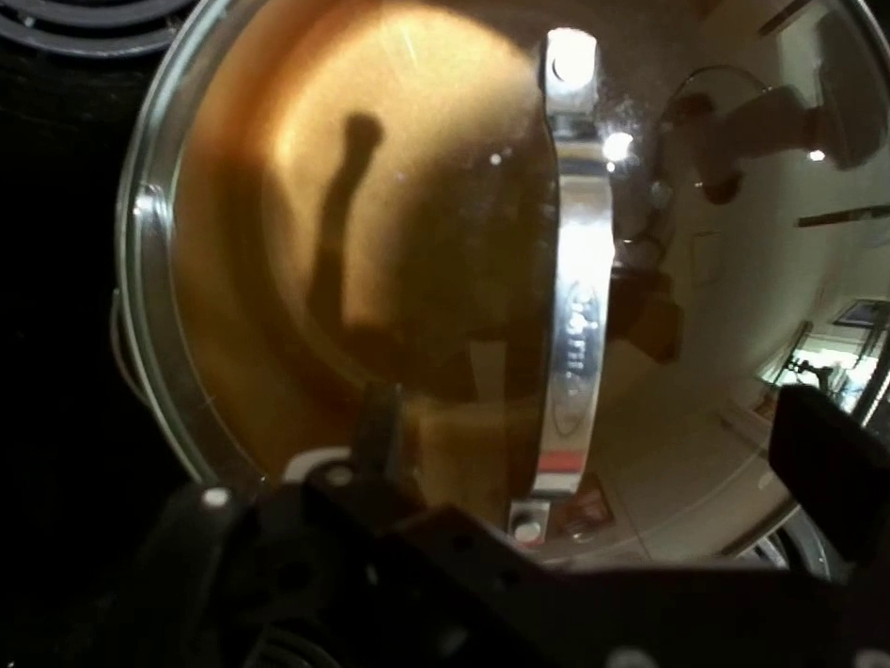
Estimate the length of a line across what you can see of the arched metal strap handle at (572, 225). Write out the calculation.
True size ≈ 10.8 cm
Edge pixels: (554, 499), (586, 33)
Apparent size = √((586 - 554)² + (499 - 33)²) = 467 px
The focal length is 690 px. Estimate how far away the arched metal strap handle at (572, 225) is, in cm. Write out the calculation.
Depth = focal length · true size / apparent size = 690 · 10.8 / 467 = 16.0 cm
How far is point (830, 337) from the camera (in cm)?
22.2
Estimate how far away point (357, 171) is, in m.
0.296
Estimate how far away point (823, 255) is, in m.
0.221
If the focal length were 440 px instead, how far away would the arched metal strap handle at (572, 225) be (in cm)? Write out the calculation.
Depth = focal length · true size / apparent size = 440 · 10.8 / 467 = 10.2 cm
